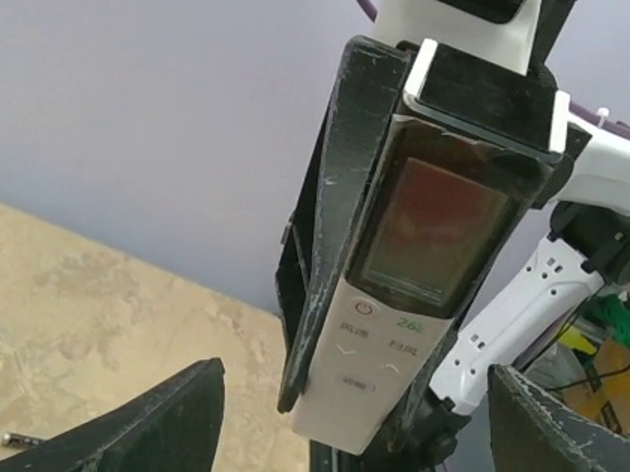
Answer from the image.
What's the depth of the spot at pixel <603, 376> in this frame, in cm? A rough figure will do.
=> 95 cm
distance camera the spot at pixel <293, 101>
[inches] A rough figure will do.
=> 29 in
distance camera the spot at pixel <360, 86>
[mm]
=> 196 mm
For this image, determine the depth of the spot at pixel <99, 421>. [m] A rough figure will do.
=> 0.10 m
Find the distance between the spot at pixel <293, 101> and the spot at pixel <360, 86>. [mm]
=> 556 mm
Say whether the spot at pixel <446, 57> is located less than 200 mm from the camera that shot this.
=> yes
